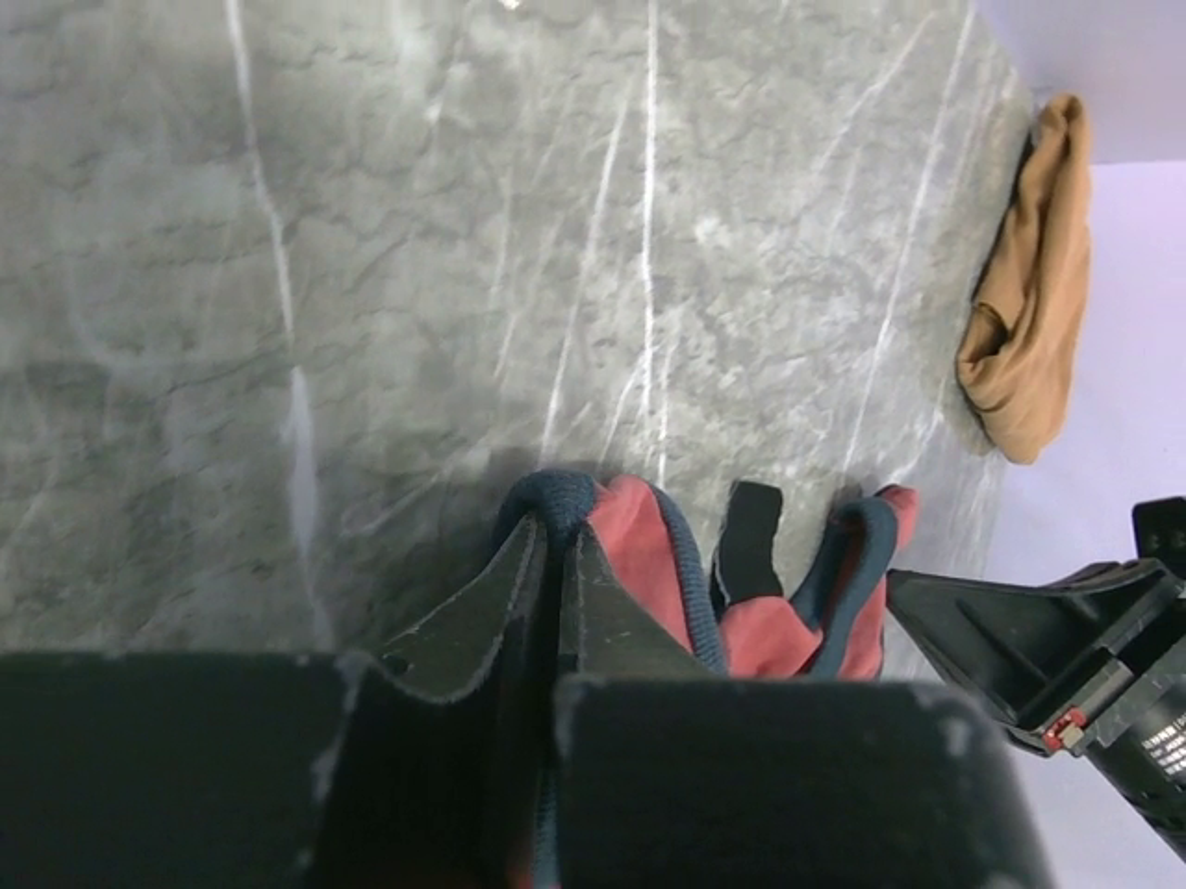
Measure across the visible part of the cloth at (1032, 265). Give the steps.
Actual size ~ 22.6 cm
Endpoints: (1000, 446), (1063, 94)
Apparent size = sqrt((1063 - 1000)**2 + (446 - 94)**2) = 358 px
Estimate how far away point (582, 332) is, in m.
0.173
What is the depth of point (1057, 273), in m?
0.423
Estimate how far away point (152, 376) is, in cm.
10.5
